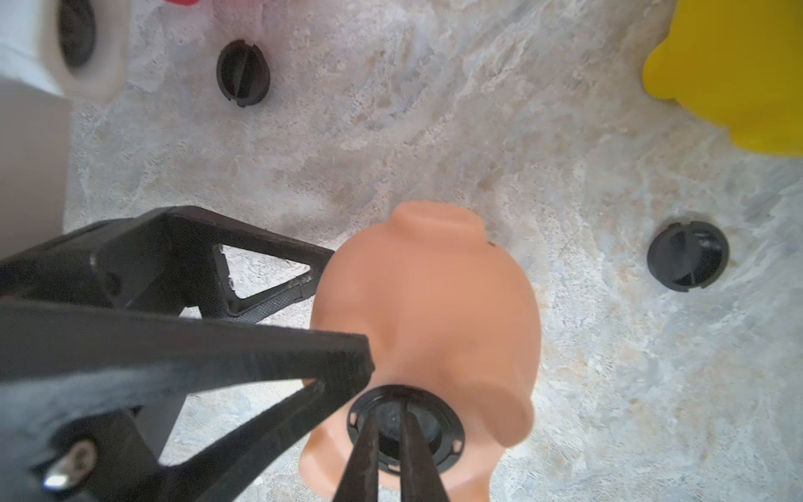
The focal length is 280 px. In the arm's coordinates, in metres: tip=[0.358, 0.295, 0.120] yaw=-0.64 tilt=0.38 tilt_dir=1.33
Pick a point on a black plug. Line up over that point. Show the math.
Black plug: pixel (441, 429)
Spot straight below the gripper: (391, 420)
Offset right in the picture ~ 0.017 m
Offset up in the picture ~ -0.001 m
Picture right, in the arm's axes = (cos(yaw), sin(yaw)) = (cos(-0.64), sin(-0.64)) = (0.802, -0.597)
Picture up, in the arm's axes = (-sin(yaw), cos(yaw)) = (0.597, 0.802)
Move = offset right * picture right + offset up * picture up = 0.017 * (0.802, -0.597) + (-0.001) * (0.597, 0.802) = (0.013, -0.011) m
Target = tip + move = (0.358, 0.295) + (0.013, -0.011) = (0.371, 0.284) m
Length of the move = sqrt(0.013**2 + (-0.011)**2) = 0.017 m
Lined up to begin with (within 0.02 m)? 0.017 < 0.02, so yes
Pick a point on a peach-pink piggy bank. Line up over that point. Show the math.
Peach-pink piggy bank: pixel (435, 282)
Spot straight below the gripper: (391, 420)
Offset right in the picture ~ 0.014 m
Offset up in the picture ~ 0.045 m
Picture right, in the arm's axes = (cos(yaw), sin(yaw)) = (cos(-0.64), sin(-0.64)) = (0.802, -0.597)
Picture up, in the arm's axes = (-sin(yaw), cos(yaw)) = (0.597, 0.802)
Move = offset right * picture right + offset up * picture up = 0.014 * (0.802, -0.597) + 0.045 * (0.597, 0.802) = (0.038, 0.028) m
Target = tip + move = (0.358, 0.295) + (0.038, 0.028) = (0.396, 0.323) m
Length of the move = sqrt(0.038**2 + 0.028**2) = 0.047 m
Lined up to begin with (within 0.02 m)? 0.047 >= 0.02, so no
